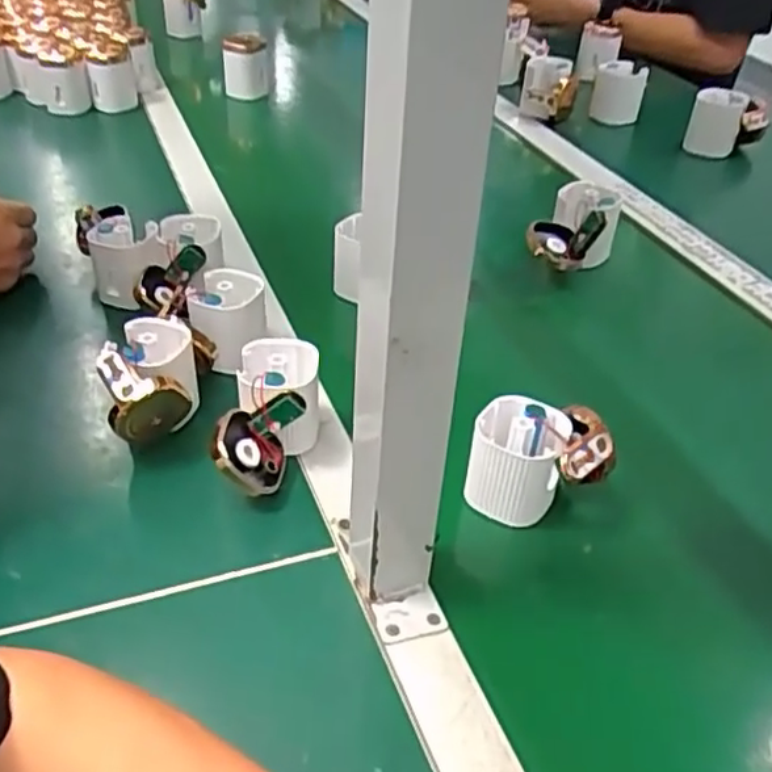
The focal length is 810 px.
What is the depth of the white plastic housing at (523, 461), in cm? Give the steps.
Opposite edges: (532, 398), (500, 525)
Physical size ≈ 8.5 cm
Size in the image = sqrt((532 - 500)^2 + (525 - 398)^2) = 131 px
Depth = focal length * physical size / size in the image = 810 * 8.5 / 131 = 52.6 cm
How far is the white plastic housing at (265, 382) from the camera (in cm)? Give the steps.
Opposite edges: (289, 338), (289, 456)
Physical size ≈ 8.3 cm
Size in the image = 456 - 338 = 118 px
Depth = focal length * physical size / size in the image = 810 * 8.3 / 118 = 57.0 cm
